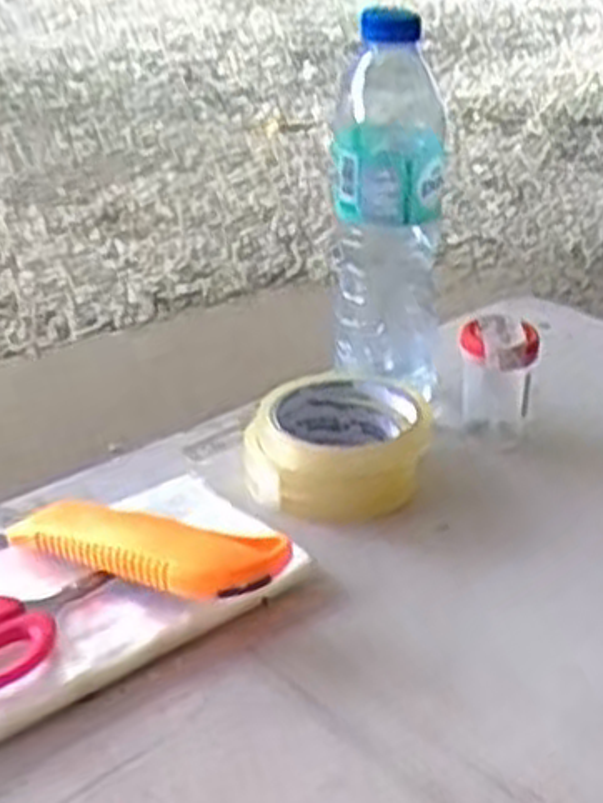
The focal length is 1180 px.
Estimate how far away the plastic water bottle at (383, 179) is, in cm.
66.4
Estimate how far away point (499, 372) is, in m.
0.665
